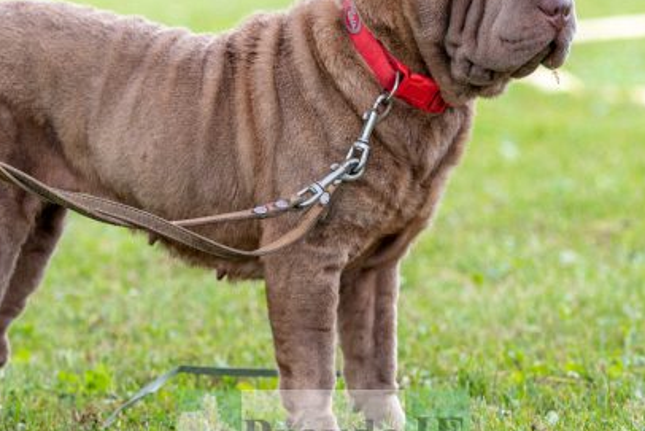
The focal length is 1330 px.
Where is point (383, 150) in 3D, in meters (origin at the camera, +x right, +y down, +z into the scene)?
(0.17, -0.18, 3.67)

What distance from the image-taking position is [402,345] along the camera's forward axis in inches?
198

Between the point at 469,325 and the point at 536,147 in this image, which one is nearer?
the point at 469,325

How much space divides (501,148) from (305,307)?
478 centimetres

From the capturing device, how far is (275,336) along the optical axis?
3.74 m

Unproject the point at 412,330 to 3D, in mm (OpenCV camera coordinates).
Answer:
(352, 448, 5221)

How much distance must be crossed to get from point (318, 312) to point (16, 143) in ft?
3.43

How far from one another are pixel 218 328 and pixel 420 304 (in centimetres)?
88

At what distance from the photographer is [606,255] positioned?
6.24m

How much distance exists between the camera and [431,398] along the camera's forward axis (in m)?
4.35

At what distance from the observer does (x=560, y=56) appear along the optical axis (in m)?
3.46

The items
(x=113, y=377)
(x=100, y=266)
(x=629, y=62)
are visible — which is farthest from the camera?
(x=629, y=62)

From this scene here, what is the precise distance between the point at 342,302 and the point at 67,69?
1.09m

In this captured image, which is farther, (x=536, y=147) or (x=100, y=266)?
(x=536, y=147)

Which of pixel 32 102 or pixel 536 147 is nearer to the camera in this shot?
pixel 32 102

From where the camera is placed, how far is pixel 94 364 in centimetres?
492

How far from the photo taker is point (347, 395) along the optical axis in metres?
4.24

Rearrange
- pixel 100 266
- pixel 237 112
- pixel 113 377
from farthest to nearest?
pixel 100 266
pixel 113 377
pixel 237 112

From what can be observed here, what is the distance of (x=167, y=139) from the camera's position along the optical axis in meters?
3.82

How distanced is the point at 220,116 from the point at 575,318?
2.05 meters

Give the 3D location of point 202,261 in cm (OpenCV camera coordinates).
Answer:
(-35, 14, 393)

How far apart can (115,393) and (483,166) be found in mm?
3852

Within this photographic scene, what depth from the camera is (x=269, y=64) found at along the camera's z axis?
379 centimetres
